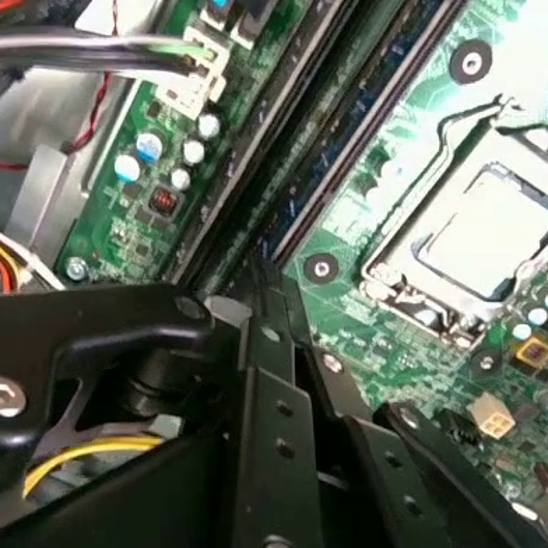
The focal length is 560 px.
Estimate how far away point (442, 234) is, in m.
0.178
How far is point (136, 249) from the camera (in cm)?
19.1
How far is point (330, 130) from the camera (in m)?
0.165
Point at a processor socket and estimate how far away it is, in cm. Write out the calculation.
Location: (495, 206)
Edge pixels: (409, 317), (542, 148)
Size in the image = sqrt((542 - 409)**2 + (317 - 148)**2) = 215 px
Actual size ~ 6.7 cm
Distance from the camera = focal length * actual size / size in the image = 560 * 6.7 / 215 = 17.5 cm
